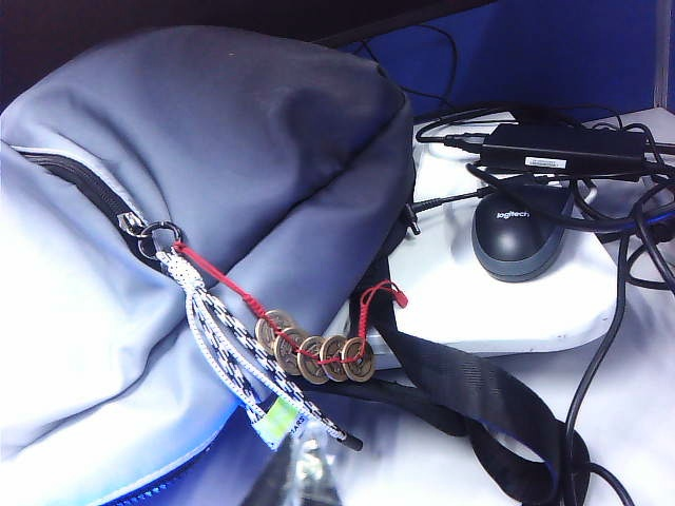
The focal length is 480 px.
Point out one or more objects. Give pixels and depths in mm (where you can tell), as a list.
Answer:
- dark Logitech mouse (527, 236): 294 mm
- speckled cords (228, 358)
- black power adapter (560, 147): 409 mm

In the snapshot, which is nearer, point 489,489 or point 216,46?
point 489,489

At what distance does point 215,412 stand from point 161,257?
0.084 meters

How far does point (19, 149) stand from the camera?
0.306 m

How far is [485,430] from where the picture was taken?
25.3cm

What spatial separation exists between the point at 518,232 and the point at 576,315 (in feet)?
0.199

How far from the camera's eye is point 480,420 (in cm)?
20.5

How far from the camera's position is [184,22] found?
0.516 metres

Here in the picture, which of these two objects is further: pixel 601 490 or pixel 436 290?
pixel 436 290

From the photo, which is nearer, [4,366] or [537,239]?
[4,366]

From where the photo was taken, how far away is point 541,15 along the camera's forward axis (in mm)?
596

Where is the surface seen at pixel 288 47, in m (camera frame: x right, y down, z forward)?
(-0.037, -0.135, 0.320)

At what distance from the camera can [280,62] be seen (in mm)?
307

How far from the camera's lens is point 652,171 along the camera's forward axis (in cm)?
38.6

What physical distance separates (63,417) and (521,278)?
264 millimetres

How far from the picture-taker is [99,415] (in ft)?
0.788

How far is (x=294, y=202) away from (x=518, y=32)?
48.2 centimetres

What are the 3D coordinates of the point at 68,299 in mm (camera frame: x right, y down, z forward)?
(-146, 26, 255)
